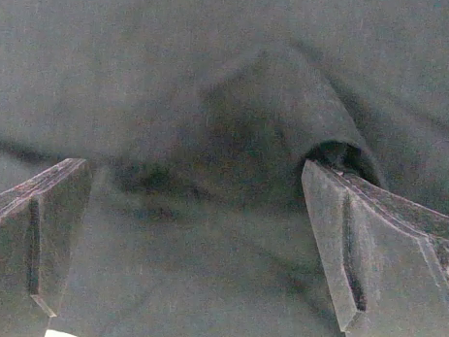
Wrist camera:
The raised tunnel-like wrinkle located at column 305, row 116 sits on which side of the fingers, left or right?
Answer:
right
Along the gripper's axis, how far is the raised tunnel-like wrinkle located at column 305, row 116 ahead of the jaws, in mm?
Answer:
17
